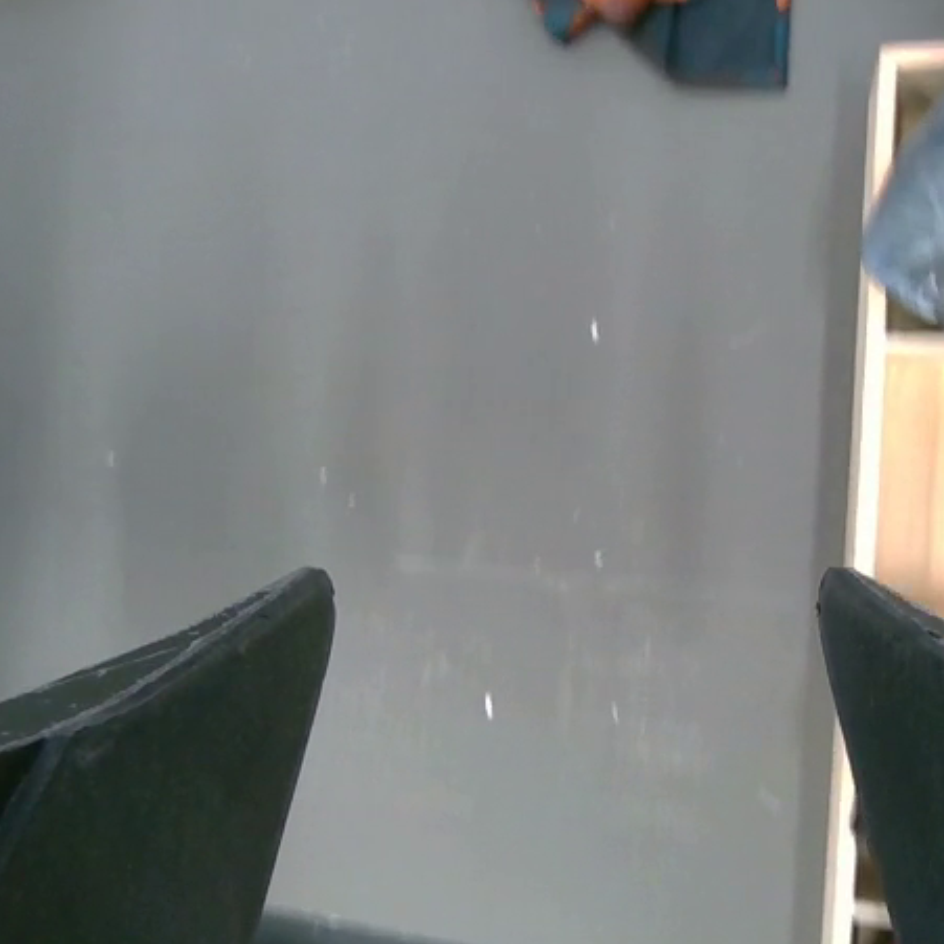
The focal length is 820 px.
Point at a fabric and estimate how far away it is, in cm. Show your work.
Pixel: (708, 26)
Endpoints: (545, 26), (788, 26)
Span in pixels = 788 - 545 = 243 px
Actual span ≈ 11.2 cm
Distance = focal length * actual span / span in pixels = 820 * 11.2 / 243 = 37.8 cm
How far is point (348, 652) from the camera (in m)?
0.411
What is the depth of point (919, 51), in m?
0.314
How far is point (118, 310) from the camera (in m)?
0.448
